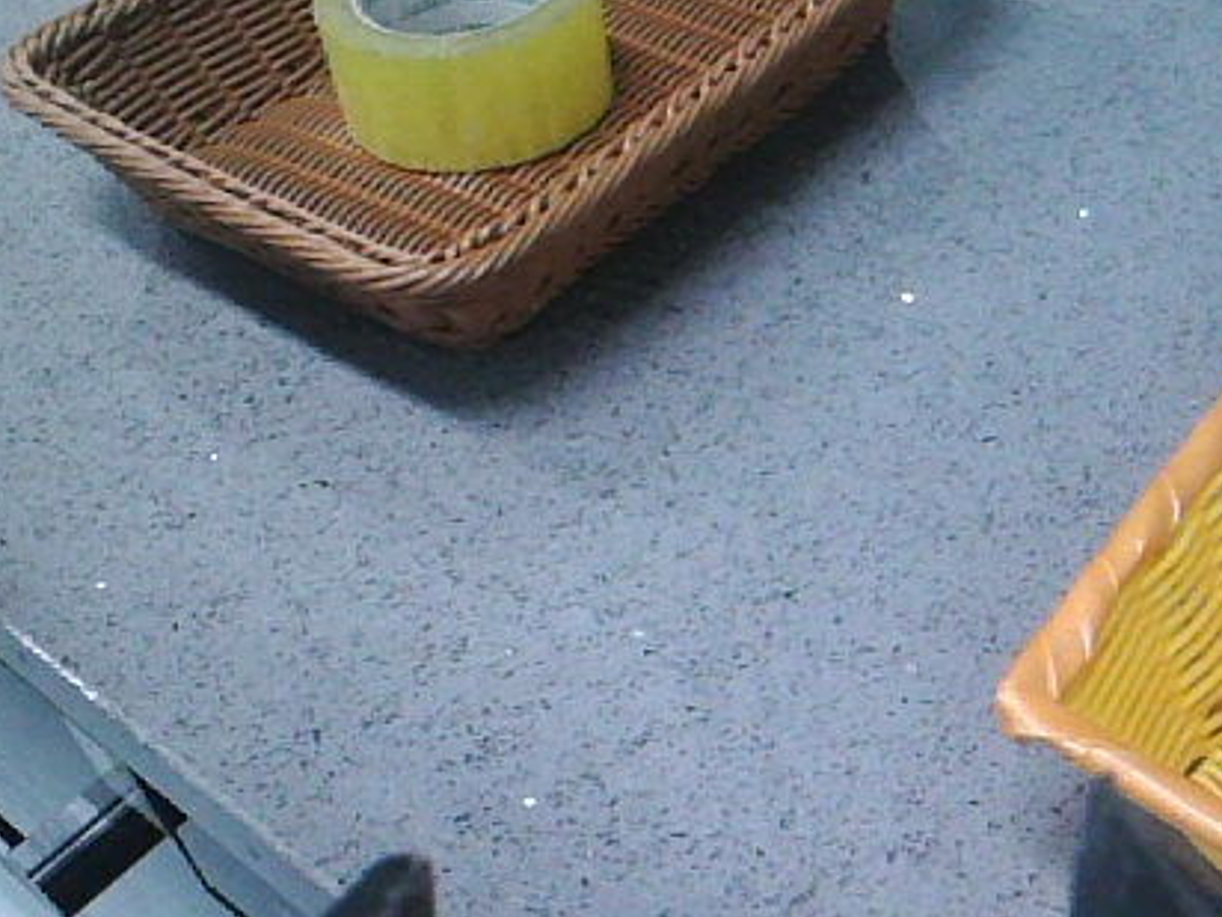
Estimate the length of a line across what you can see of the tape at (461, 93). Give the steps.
Actual span ≈ 10.5 cm
Edge pixels: (332, 73), (602, 18)
Apparent span = sqrt((602 - 332)^2 + (73 - 18)^2) = 276 px
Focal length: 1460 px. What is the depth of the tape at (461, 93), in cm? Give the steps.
Distance from the camera = focal length * actual span / apparent span = 1460 * 10.5 / 276 = 55.5 cm
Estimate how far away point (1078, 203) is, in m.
0.565
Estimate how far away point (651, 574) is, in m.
0.446
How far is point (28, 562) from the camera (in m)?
0.462
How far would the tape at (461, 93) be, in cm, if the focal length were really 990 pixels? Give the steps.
Distance from the camera = focal length * actual span / apparent span = 990 * 10.5 / 276 = 37.7 cm
